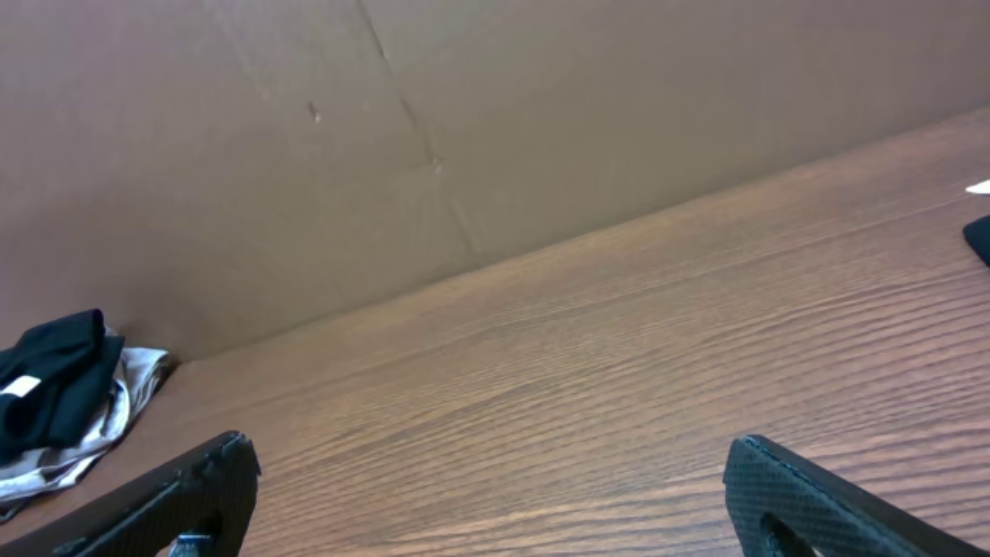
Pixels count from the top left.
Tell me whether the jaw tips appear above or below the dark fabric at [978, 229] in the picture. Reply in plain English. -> The jaw tips appear below the dark fabric at [978, 229] in the picture.
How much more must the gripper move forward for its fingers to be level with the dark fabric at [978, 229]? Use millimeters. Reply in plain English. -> Close to 270 mm.
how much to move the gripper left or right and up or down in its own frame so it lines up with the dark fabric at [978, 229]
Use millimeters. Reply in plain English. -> Move 348 mm right and 46 mm down.
